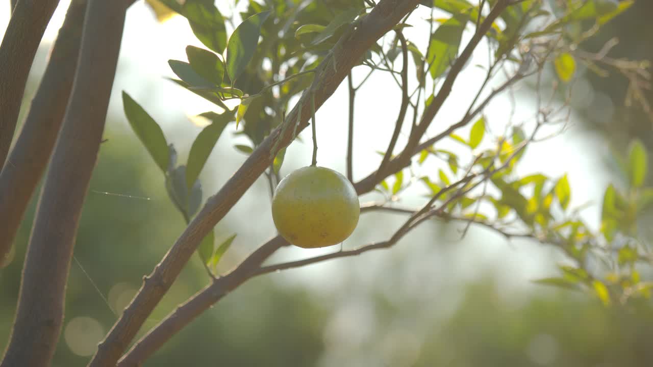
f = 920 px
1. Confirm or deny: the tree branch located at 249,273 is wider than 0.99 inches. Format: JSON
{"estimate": false}
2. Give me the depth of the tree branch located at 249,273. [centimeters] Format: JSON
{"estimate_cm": 70.7}
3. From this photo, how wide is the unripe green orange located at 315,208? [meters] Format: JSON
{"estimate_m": 0.054}
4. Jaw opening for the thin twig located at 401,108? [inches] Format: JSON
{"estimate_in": 0.2}
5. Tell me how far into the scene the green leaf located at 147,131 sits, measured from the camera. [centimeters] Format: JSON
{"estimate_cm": 69.4}
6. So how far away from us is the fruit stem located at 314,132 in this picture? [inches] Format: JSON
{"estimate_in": 21.8}
